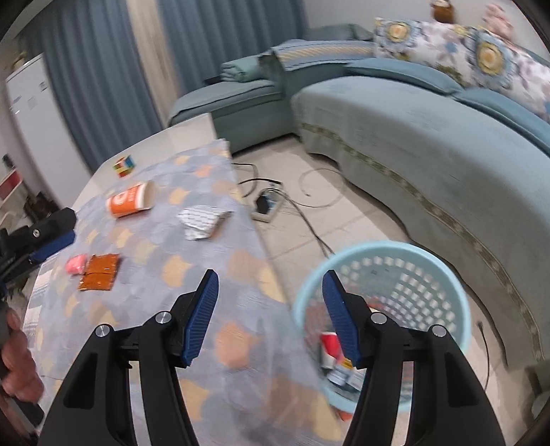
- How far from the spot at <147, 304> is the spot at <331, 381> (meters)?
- approximately 0.358 m
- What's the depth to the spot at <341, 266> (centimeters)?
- approximately 34.0 cm
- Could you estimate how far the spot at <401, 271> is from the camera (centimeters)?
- approximately 33.8 cm
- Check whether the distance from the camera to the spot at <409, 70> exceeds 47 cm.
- yes
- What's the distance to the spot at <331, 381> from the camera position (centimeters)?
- approximately 33.6 cm
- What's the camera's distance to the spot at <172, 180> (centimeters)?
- approximately 48.1 cm
